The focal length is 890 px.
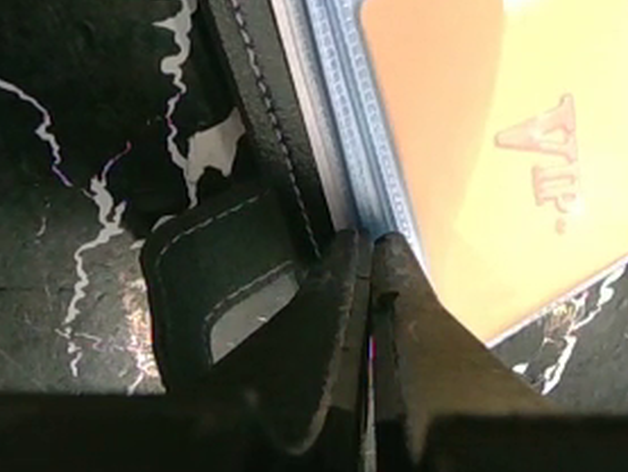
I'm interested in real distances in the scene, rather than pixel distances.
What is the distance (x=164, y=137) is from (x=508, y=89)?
0.053m

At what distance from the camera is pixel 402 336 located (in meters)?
0.097

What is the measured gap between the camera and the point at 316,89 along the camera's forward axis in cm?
12.4

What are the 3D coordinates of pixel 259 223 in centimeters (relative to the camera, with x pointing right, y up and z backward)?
(-0.8, 0.2, -14.1)

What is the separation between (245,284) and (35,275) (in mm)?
32

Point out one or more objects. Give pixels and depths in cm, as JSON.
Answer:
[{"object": "orange-gold credit card", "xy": [524, 103], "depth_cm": 13.8}]

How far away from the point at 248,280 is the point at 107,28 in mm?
48

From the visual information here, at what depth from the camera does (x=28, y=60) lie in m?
0.112

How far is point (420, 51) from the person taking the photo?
0.405 feet

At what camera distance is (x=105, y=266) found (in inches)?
5.37

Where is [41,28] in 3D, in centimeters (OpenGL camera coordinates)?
(-3.4, 2.6, -11.1)

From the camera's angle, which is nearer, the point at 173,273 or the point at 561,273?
the point at 173,273

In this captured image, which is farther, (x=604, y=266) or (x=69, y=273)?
(x=604, y=266)

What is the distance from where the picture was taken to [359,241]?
136 mm

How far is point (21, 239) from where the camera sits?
0.417 feet

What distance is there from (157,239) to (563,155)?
2.73 inches

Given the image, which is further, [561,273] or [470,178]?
[561,273]

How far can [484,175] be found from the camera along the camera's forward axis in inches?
5.68
